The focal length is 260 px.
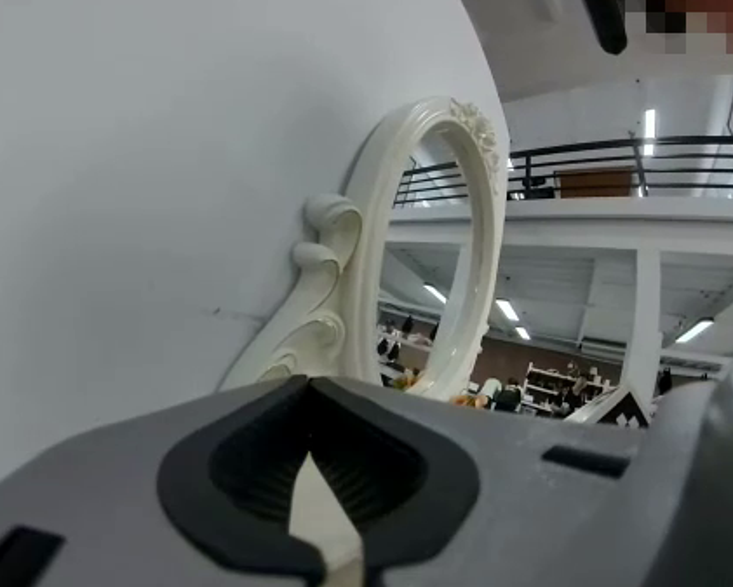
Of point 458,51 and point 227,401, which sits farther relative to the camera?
point 458,51

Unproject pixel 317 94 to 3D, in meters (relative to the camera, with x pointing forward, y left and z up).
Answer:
(0.286, 0.055, 0.264)

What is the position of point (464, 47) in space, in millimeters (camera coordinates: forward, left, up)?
(669, -383, 809)

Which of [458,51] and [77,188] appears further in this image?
[458,51]

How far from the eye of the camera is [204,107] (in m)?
0.19

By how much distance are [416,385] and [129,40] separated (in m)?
0.74

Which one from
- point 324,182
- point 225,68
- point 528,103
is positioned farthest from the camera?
point 528,103

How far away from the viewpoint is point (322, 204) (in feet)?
0.96

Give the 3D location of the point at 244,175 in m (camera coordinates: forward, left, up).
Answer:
(0.237, 0.126, 0.125)

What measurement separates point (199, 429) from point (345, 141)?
37.5cm

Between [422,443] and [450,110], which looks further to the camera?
[450,110]

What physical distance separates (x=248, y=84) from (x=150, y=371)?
0.33m

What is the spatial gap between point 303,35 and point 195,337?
16.15 inches

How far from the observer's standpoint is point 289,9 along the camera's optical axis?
8.70 inches

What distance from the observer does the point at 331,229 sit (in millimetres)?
295

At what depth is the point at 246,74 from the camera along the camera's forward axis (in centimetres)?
20.8

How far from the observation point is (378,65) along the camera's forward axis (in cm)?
36.5

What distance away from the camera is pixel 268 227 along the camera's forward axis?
0.27 m

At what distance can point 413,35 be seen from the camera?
43.8 cm

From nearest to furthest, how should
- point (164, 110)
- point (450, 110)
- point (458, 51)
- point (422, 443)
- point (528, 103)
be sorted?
point (422, 443)
point (164, 110)
point (450, 110)
point (458, 51)
point (528, 103)

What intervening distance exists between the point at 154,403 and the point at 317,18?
1.791ft

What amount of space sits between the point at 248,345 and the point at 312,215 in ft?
0.57

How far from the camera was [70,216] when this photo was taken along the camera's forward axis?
0.405 ft
